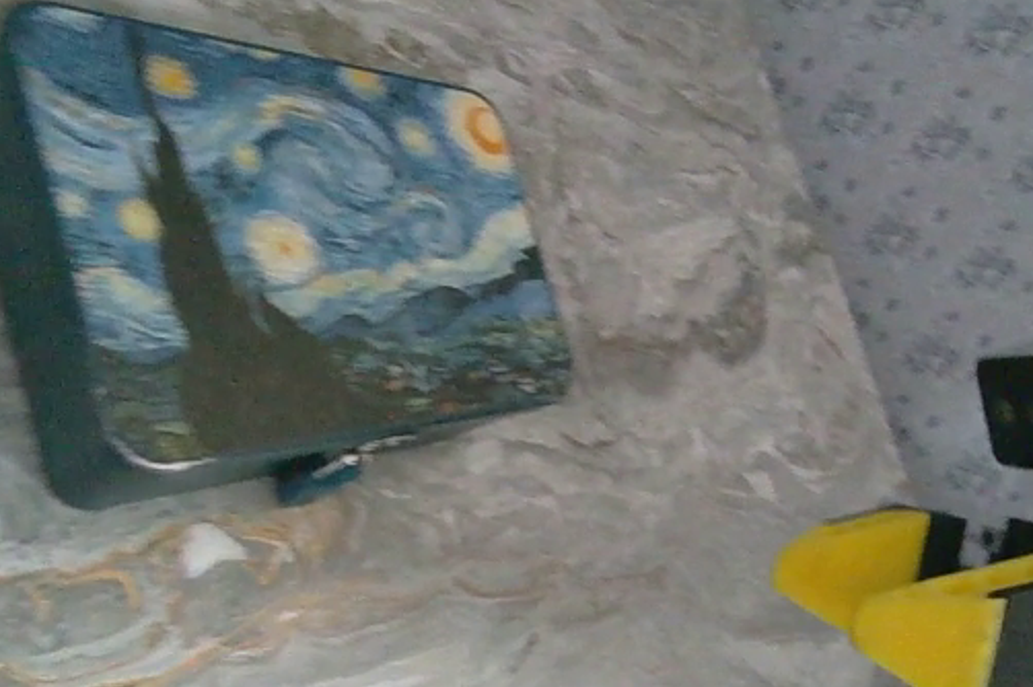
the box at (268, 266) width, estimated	0.18 meters
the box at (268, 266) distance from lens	0.24 meters
